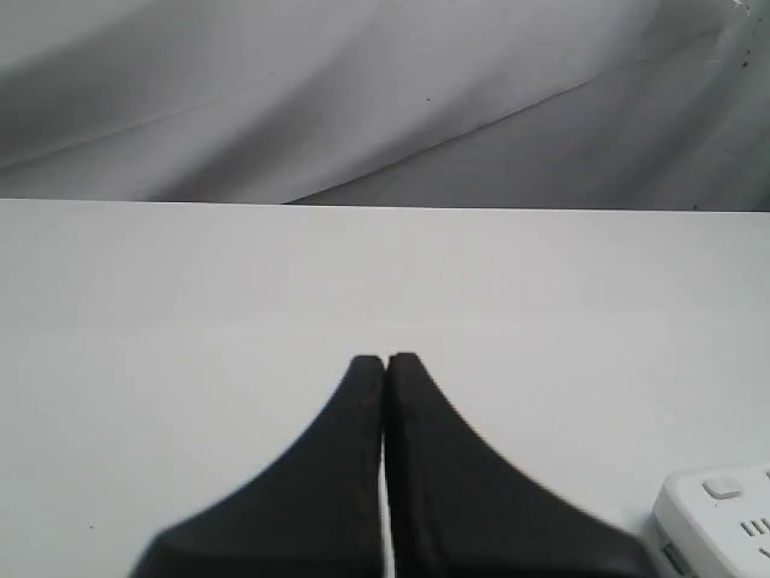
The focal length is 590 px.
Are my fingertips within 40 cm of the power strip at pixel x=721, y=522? yes
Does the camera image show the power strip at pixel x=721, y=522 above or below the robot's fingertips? below
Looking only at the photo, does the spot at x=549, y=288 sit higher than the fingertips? yes
